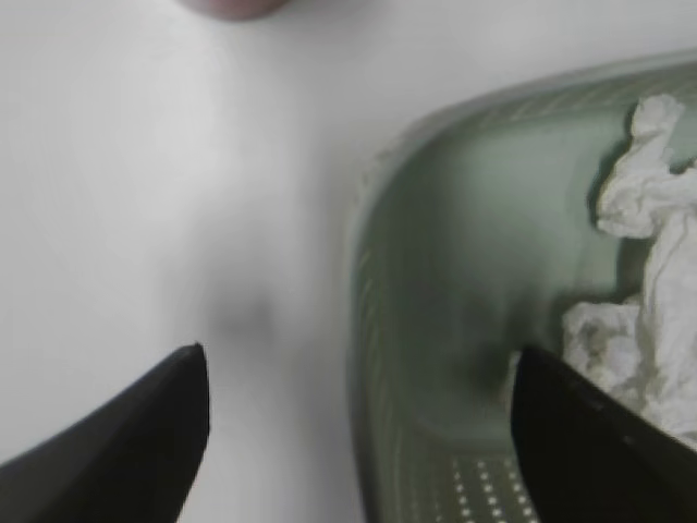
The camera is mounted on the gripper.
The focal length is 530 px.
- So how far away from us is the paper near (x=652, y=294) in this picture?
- 0.178 meters
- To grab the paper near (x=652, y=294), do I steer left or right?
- right
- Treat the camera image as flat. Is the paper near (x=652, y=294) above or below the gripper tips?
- above
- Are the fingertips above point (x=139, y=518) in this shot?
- yes
